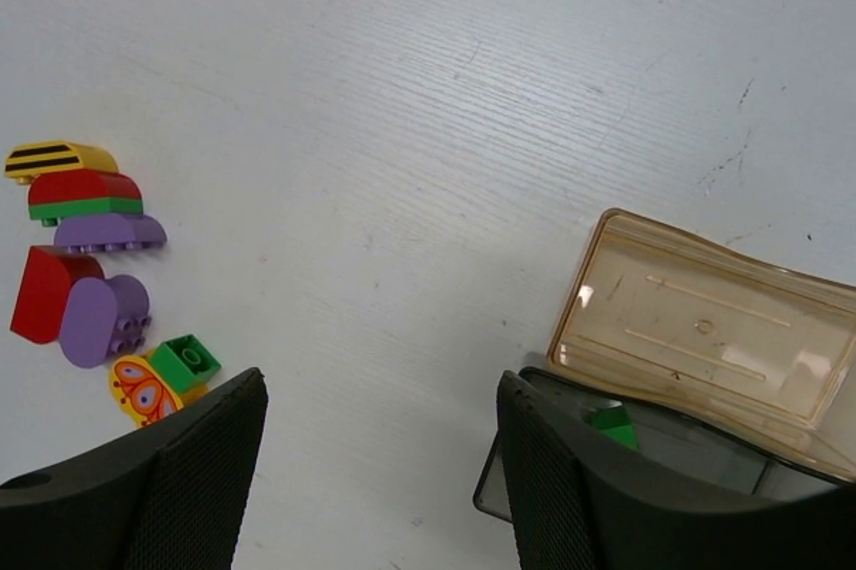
What distance is the tan container at x=702, y=328 from the robot's fingertips?
23.5 cm.
How far left/right must the TCP travel to sit in line with the dark container at x=495, y=489?
5.3 cm to the right.
Is the gripper going to be short of the dark container at x=495, y=489 even after moving 1 cm in the direction it points? (yes/no)
Yes.
